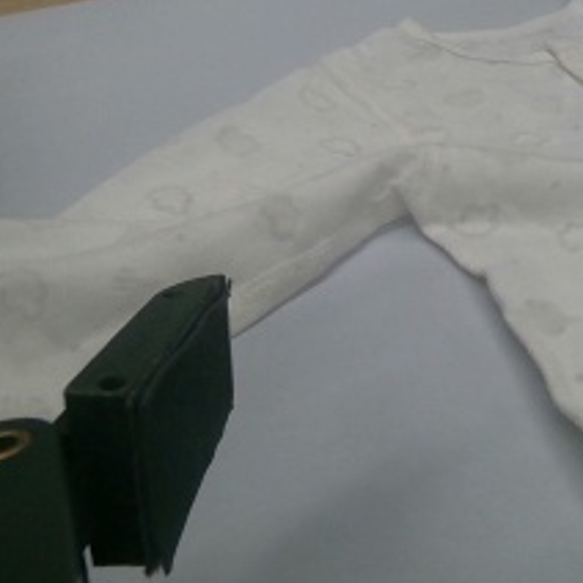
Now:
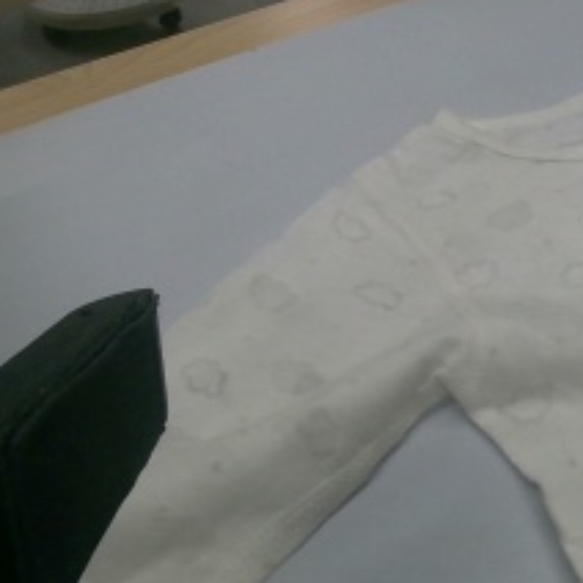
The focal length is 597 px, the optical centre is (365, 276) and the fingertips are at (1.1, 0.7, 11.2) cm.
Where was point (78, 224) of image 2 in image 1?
[45, 86]
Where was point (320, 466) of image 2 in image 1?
[281, 247]
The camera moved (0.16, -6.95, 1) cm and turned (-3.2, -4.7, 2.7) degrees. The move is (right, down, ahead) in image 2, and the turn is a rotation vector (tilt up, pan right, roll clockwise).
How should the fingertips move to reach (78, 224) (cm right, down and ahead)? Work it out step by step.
In image 1: (45, 86)
Lens distortion: small
Corrected for the turn = (45, 86) rotated by (3.2, 4.7, -2.7) degrees = (91, 71)
Parallax in y = 71 − 224 = -153 px
Pixels from centre = 71 − 276 = -205 px
Depth = (focal length × move down − pixels from centre × move ahead) / parallax = (597 × (-6.95) − (-205) × 1) / (-153) = (-4149.15 − (-205)) / (-153) = -3944.15 / (-153) = 25.8 cm
Right of the camera = (x − centre x) × depth / focal length = (78 − 365) × 25.8 / 597 = -12.4 cm
Down from the camera = (y − centre y) × depth / focal length = (224 − 276) × 25.8 / 597 = -2.2 cm
From the fingertips = (right, down, depth) − fingertips = (-12.4, -2.2, 25.8) − (1.1, 0.7, 11.2) = (-13.5, -2.9, 14.6) cm
Between the fingers? no
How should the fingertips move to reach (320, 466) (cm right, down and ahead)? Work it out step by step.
In image 1: (281, 247)
Lens distortion: small
Corrected for the turn = (281, 247) rotated by (3.2, 4.7, -2.7) degrees = (328, 217)
Parallax in y = 217 − 466 = -249 px
Pixels from centre = 217 − 276 = -59 px
Depth = (focal length × move down − pixels from centre × move ahead) / parallax = (597 × (-6.95) − (-59) × 1) / (-249) = (-4149.15 − (-59)) / (-249) = -4090.15 / (-249) = 16.4 cm
Right of the camera = (x − centre x) × depth / focal length = (320 − 365) × 16.4 / 597 = -1.2 cm
Down from the camera = (y − centre y) × depth / focal length = (466 − 276) × 16.4 / 597 = 5.2 cm
From the fingertips = (right, down, depth) − fingertips = (-1.2, 5.2, 16.4) − (1.1, 0.7, 11.2) = (-2.3, 4.5, 5.2) cm
Between the fingers? no
